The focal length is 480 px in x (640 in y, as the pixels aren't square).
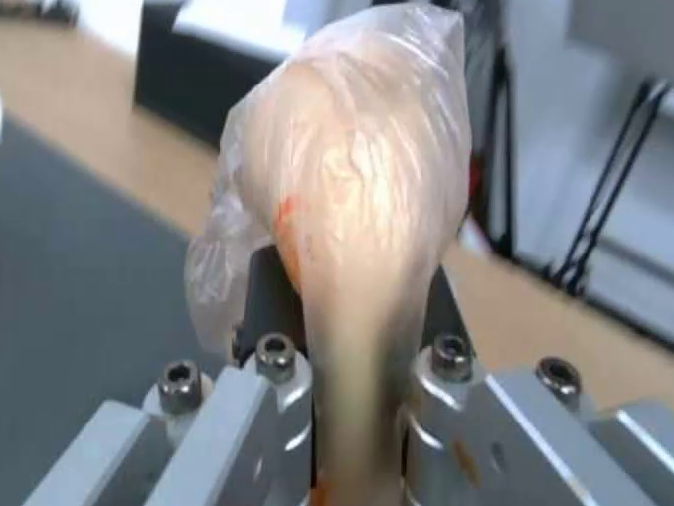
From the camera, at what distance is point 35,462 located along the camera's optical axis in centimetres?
22.9

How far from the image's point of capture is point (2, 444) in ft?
0.748

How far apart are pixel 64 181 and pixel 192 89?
15.8 cm

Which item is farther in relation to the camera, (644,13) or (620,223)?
(620,223)

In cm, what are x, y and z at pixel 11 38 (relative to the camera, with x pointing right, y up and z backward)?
(-40.2, 19.9, -56.3)

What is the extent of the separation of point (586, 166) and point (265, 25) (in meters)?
2.497

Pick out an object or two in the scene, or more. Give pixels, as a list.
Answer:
- small bag (355, 184)

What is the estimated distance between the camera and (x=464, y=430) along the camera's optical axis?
0.089 metres

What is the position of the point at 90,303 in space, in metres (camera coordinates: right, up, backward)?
(-0.159, -0.025, -0.303)

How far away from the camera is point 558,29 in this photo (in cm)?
247.6

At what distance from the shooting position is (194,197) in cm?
44.4

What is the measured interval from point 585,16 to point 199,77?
1500 millimetres

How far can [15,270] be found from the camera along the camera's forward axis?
0.981 feet

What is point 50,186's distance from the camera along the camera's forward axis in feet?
1.228

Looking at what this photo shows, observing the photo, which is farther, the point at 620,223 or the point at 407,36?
the point at 620,223

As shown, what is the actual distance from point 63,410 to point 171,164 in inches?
10.19

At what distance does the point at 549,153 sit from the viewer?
265.9 cm

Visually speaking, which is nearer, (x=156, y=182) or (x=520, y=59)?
(x=156, y=182)
